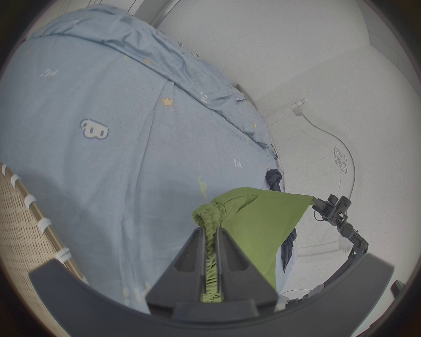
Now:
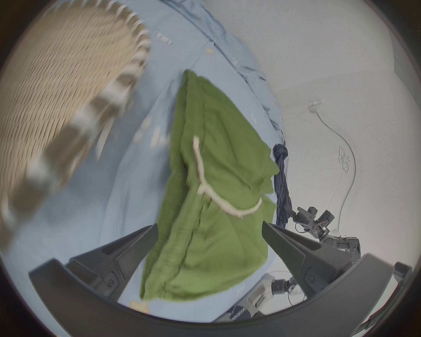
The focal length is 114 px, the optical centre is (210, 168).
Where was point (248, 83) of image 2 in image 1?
[224, 116]
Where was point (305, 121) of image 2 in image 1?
[292, 127]
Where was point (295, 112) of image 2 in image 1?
[280, 119]
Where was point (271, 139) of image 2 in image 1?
[261, 168]
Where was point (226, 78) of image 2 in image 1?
[195, 135]
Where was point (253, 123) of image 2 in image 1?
[238, 171]
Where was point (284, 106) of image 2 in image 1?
[267, 113]
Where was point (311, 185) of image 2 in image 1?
[312, 194]
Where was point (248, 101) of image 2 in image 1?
[228, 143]
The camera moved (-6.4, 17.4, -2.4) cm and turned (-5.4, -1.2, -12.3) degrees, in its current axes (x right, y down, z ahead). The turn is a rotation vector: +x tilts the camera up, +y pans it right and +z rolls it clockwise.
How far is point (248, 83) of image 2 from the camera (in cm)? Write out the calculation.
Match in image 1: (224, 116)
Lens distortion: too large to triangulate
Depth ≈ 47.0 cm
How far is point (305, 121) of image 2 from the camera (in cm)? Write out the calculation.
Match in image 1: (292, 127)
Lens distortion: too large to triangulate
Depth ≈ 91.7 cm
